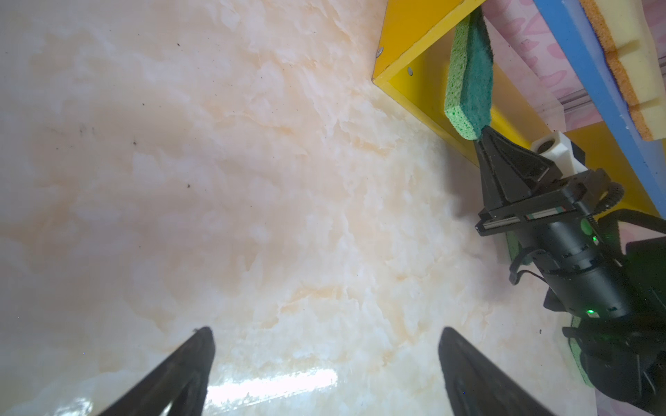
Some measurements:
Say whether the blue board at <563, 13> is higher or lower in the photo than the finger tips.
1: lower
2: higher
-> 2
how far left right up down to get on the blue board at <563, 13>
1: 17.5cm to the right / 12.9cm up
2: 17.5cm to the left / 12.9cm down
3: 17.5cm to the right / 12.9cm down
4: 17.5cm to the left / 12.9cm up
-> 1
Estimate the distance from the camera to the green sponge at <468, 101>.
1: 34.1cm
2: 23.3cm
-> 2
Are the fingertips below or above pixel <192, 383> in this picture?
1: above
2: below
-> 1
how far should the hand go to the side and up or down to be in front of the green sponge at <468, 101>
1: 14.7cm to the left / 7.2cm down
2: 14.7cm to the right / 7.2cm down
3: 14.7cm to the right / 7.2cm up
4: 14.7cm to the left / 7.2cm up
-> 3
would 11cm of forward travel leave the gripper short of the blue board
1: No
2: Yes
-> 2
